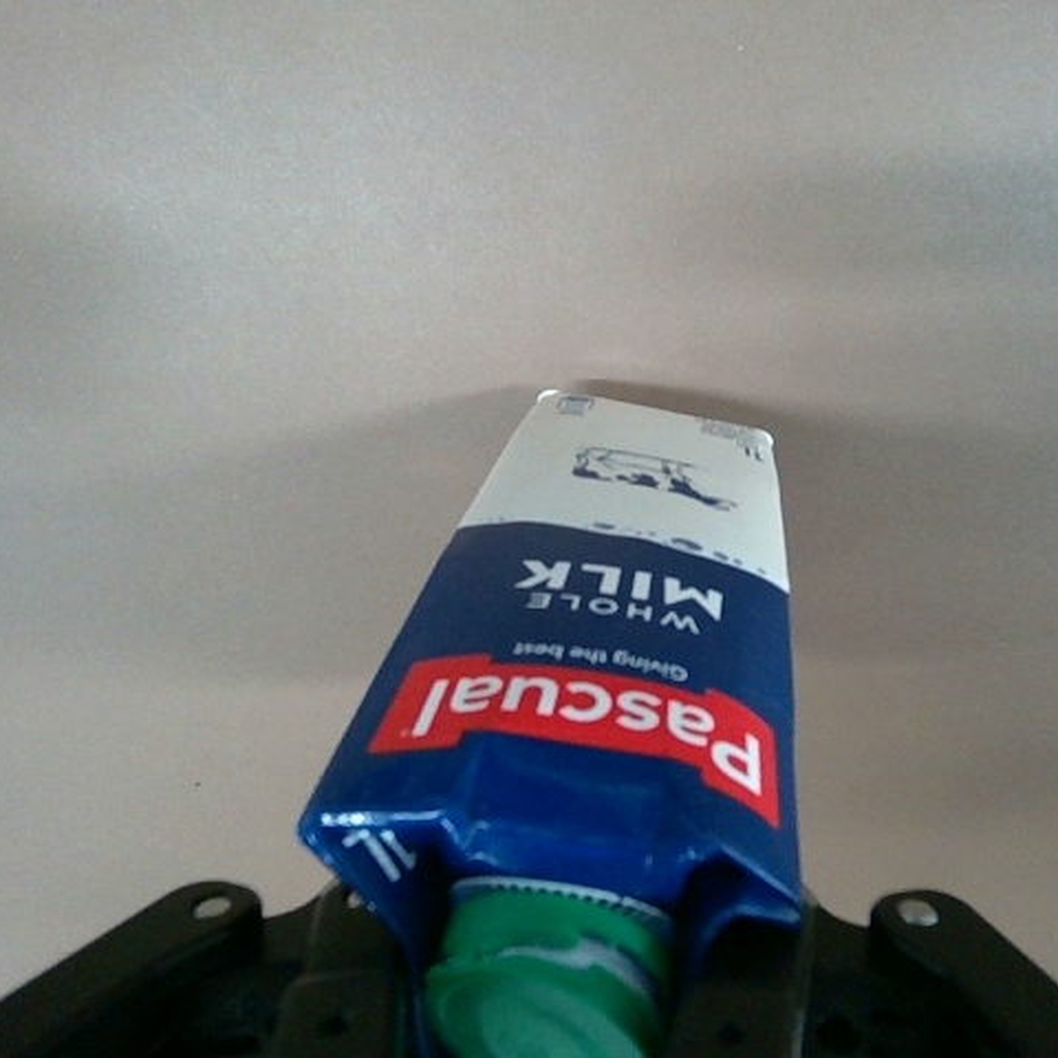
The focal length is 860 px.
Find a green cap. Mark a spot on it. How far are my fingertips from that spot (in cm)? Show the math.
Where the fingertips would meet: pixel (577, 861), depth ≈ 16.4 cm
Green cap: pixel (547, 975), depth ≈ 10.1 cm
Ahead = object depth - fingertip depth = 10.1 - 16.4 = -6.3 cm
Right of the fingertips ≈ 0.0 cm
Down from the fingertips ≈ -1.0 cm
Straight-line distance = √(ahead² + right² + down²) = √((-6.3)² + 0.0² + (-1.0)²) = 6.4 cm
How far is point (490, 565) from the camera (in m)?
0.157
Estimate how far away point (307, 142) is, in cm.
26.2
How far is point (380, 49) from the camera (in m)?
0.252
